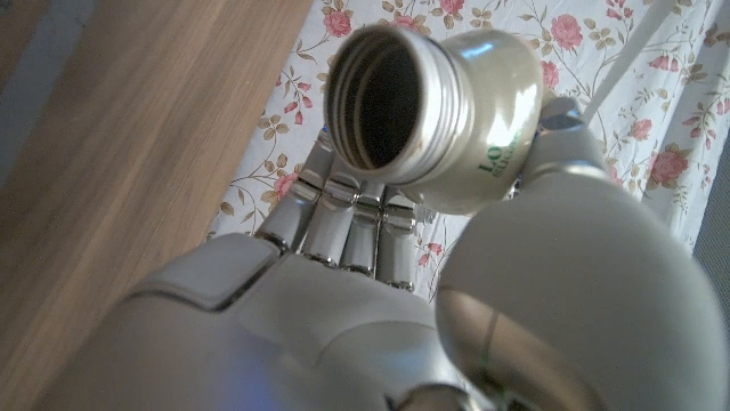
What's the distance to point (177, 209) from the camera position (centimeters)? 30.3 centimeters
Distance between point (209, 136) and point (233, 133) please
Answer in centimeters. 4.9 centimeters
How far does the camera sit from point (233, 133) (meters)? 0.355 meters
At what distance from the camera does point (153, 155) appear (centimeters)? 24.0 centimeters
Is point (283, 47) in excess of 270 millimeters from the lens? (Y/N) Y
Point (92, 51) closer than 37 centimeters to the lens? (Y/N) Y
